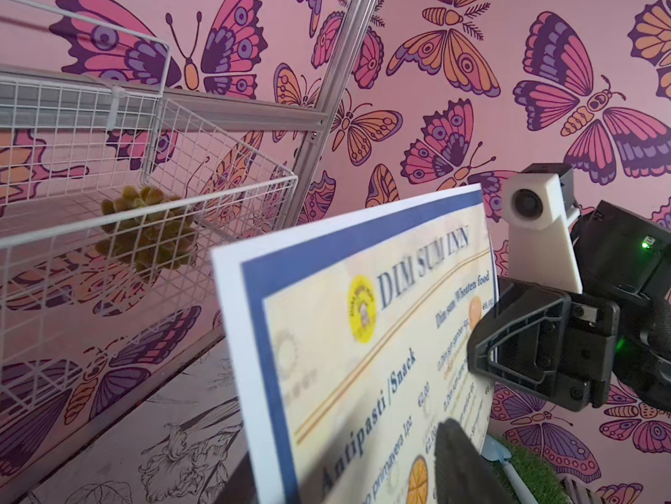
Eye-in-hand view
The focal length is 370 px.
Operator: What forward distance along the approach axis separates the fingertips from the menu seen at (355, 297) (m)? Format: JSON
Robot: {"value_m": 0.024}
